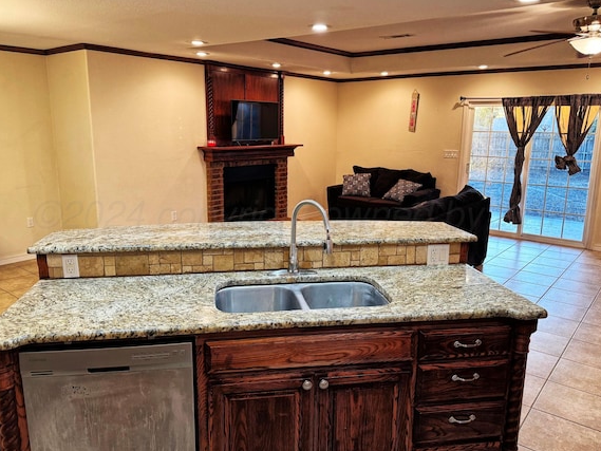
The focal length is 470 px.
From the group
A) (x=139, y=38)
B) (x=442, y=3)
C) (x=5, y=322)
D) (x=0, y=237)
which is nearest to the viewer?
(x=5, y=322)

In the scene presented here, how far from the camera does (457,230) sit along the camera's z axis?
2.57 metres

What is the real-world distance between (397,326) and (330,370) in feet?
0.99

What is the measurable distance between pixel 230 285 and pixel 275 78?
5359mm

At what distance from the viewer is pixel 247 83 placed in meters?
6.50

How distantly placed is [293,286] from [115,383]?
33.3 inches

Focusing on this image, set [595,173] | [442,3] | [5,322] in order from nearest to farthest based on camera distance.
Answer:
[5,322] → [442,3] → [595,173]

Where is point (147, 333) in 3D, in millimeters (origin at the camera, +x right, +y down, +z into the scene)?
(-524, 368, 1614)

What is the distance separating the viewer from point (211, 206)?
20.5 ft

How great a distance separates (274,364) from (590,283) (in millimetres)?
4492

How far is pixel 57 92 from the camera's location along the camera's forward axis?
521 centimetres

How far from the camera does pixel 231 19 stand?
3.42 metres

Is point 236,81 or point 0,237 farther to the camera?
point 236,81

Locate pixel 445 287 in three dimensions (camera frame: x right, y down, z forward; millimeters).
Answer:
(638, 274, 2068)

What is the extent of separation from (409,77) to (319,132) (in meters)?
1.70

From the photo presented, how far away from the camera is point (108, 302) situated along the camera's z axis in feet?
6.08

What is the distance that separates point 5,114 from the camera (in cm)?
500

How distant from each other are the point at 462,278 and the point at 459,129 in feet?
17.8

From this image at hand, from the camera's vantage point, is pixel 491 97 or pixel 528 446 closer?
pixel 528 446

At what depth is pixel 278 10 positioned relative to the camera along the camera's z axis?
313 cm

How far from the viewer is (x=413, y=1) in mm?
2879

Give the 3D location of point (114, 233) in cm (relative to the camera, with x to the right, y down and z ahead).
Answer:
(-95, 4, 240)

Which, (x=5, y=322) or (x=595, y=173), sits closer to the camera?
(x=5, y=322)
